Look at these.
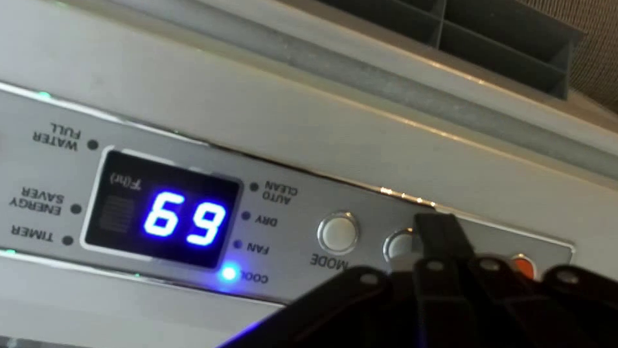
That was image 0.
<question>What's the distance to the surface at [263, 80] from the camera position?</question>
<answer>15.3 cm</answer>
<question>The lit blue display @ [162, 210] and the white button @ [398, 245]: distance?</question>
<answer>8.2 cm</answer>
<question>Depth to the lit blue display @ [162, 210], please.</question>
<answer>15.6 cm</answer>
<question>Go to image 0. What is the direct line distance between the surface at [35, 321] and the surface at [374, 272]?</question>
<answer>10.9 cm</answer>
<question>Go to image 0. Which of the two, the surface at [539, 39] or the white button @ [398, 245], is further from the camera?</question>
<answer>the surface at [539, 39]</answer>
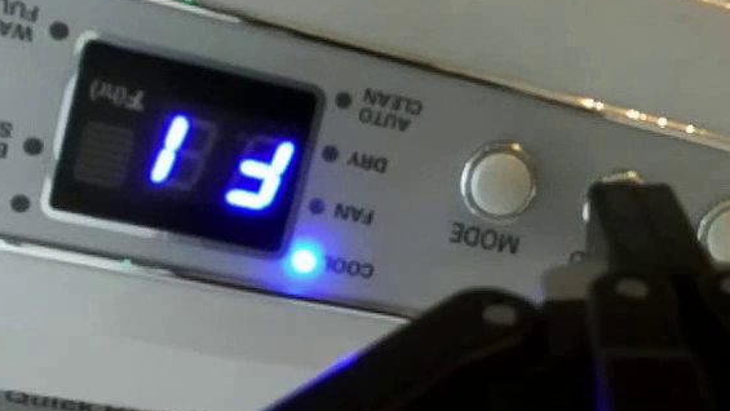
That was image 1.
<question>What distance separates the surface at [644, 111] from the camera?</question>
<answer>18.1 cm</answer>
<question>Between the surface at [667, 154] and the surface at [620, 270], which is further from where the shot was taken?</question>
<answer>the surface at [667, 154]</answer>
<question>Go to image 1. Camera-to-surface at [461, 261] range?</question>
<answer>18.4 cm</answer>
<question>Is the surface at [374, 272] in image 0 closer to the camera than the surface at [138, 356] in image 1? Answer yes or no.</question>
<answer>yes</answer>
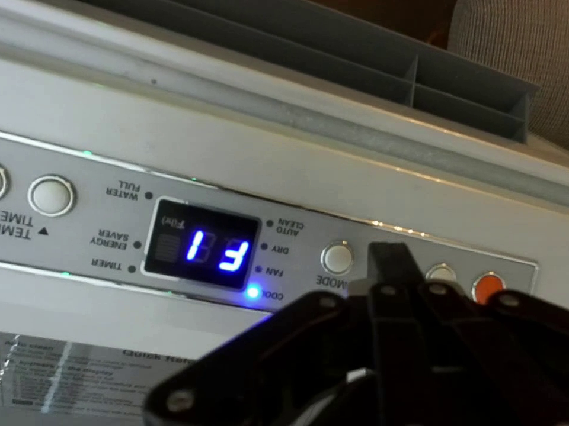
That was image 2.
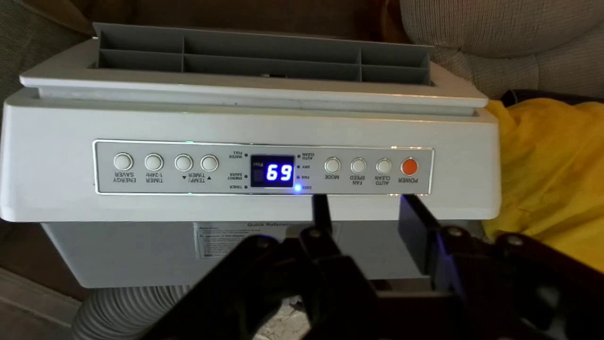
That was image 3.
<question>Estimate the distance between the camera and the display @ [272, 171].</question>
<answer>32.6 cm</answer>
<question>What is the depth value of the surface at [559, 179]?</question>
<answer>45.3 cm</answer>
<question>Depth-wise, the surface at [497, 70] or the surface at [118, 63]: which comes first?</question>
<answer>the surface at [118, 63]</answer>
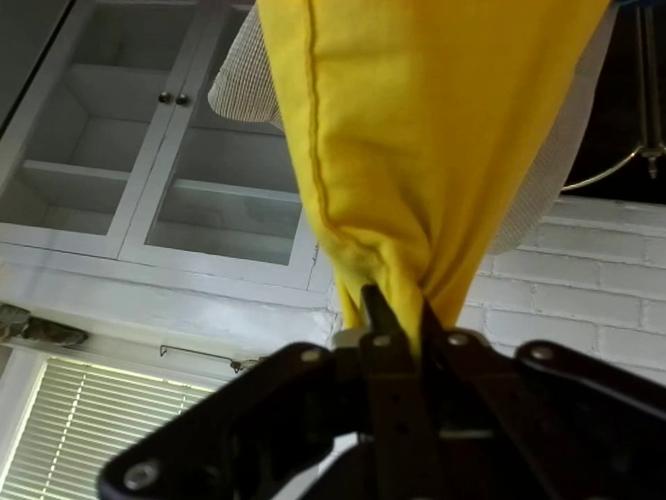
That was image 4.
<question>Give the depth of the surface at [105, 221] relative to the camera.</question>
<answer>150.7 cm</answer>
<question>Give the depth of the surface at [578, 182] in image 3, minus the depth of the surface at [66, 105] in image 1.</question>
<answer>27.1 cm</answer>
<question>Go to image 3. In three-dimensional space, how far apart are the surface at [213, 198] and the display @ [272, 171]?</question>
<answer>6.0 cm</answer>
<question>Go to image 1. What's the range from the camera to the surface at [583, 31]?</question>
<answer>17.4 cm</answer>
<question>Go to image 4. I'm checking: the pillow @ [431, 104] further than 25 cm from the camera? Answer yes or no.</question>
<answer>no</answer>
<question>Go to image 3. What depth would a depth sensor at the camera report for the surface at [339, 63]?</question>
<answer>36.9 cm</answer>
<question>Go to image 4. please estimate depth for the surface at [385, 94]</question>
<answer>15.7 cm</answer>
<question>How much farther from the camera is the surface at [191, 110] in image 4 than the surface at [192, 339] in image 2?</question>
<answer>125.0 cm</answer>
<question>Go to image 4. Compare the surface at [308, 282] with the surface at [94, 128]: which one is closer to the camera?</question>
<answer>the surface at [308, 282]</answer>
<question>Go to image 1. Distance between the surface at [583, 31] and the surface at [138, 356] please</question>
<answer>10.2 cm</answer>
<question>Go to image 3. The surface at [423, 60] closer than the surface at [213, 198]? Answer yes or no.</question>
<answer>no</answer>
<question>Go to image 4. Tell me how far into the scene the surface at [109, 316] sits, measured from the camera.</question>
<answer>119.2 cm</answer>
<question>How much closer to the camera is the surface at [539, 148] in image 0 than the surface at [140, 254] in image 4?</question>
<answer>106.8 cm</answer>
